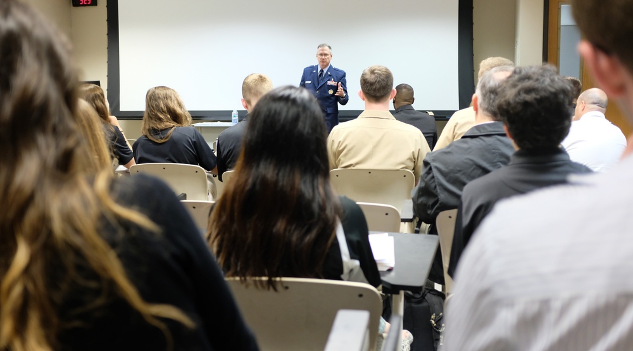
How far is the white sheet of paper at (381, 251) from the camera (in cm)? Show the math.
Opposite edges: (380, 232), (385, 271)
Physical span ≈ 12.4 cm
Apparent span = √((385 - 380)² + (271 - 232)²) = 39 px
Focal length ≈ 550 px
Depth = focal length · physical span / apparent span = 550 · 12.4 / 39 = 174.9 cm
